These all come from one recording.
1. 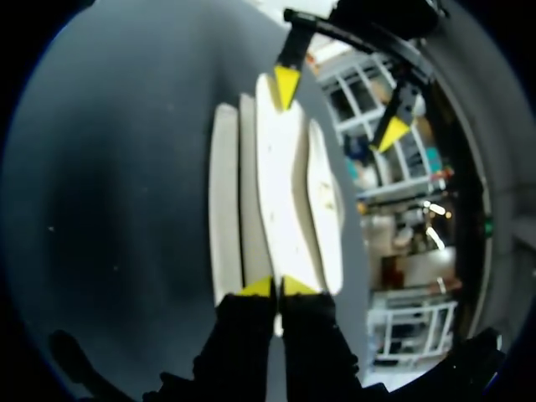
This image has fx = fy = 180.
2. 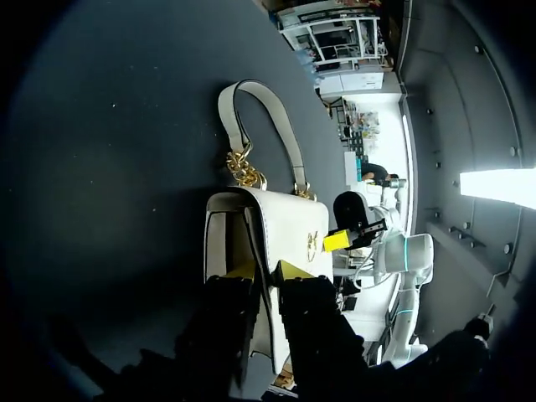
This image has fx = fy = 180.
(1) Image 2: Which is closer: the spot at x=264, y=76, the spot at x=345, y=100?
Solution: the spot at x=264, y=76
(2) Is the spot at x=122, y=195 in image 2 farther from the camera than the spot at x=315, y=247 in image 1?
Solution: no
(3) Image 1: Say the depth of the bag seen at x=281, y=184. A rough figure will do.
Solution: 5 inches
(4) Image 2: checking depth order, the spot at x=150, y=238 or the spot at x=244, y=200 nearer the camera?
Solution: the spot at x=150, y=238
